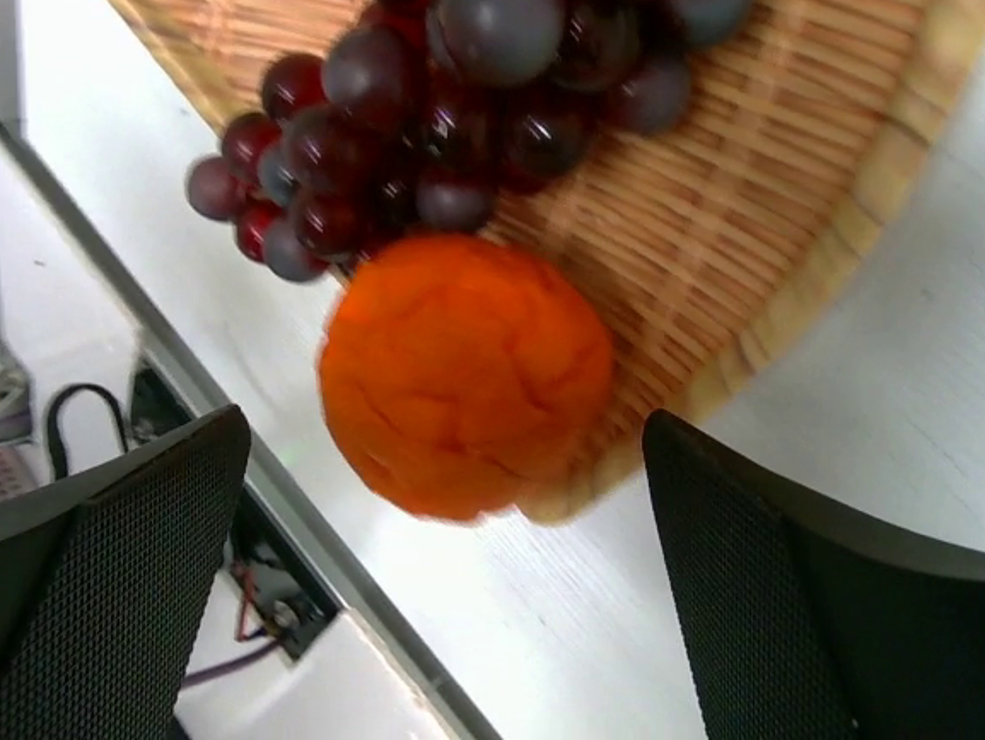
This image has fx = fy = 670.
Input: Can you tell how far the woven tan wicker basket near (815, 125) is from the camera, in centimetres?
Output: About 13.0 centimetres from the camera.
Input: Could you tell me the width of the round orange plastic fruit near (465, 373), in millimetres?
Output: Somewhere near 62 millimetres.
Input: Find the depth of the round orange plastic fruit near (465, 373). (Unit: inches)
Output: Maybe 5.2 inches.
